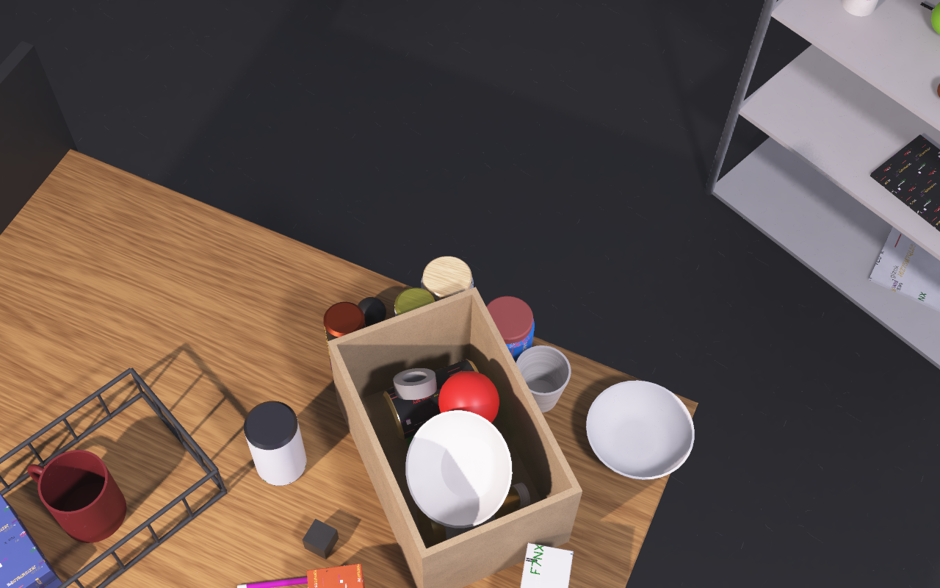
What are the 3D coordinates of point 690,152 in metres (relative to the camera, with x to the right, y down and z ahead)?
(0.501, -0.321, 2.687)

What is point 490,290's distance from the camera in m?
2.48

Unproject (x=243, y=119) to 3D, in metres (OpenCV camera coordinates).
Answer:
(-0.518, -0.399, 2.708)

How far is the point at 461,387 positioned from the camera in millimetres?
1430

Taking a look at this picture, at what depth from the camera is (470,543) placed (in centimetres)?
134.4

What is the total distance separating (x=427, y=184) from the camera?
2624mm

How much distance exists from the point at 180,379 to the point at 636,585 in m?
0.98

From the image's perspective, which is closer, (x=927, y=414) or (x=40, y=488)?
(x=40, y=488)

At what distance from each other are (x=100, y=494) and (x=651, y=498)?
2.260 feet

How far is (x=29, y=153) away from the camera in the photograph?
5.645 ft

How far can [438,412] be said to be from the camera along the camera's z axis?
1494 mm

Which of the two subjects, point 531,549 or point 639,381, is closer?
point 531,549

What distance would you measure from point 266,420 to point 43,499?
0.909 ft

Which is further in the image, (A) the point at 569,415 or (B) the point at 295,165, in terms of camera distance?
(B) the point at 295,165

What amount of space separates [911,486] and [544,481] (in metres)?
1.10

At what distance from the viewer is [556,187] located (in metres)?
2.63

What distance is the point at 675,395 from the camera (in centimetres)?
157.3

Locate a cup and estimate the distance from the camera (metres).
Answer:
(544, 374), 1.610 metres
